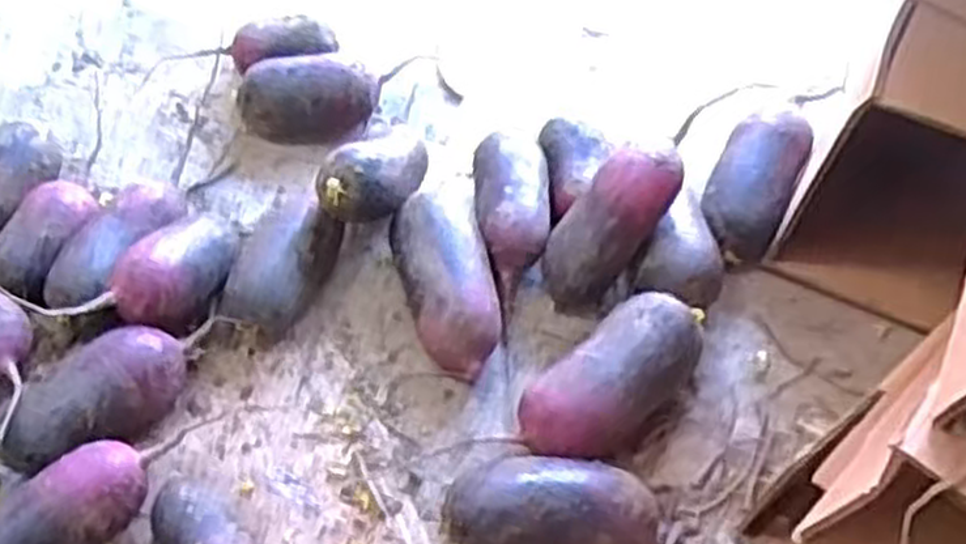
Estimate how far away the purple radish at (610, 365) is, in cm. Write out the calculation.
Edge pixels: (535, 452), (700, 309)
True span ≈ 14.9 cm
Apparent span = √((700 - 535)² + (452 - 309)²) = 218 px
Focal length ≈ 1000 px
Depth = focal length · true span / apparent span = 1000 · 14.9 / 218 = 68.3 cm
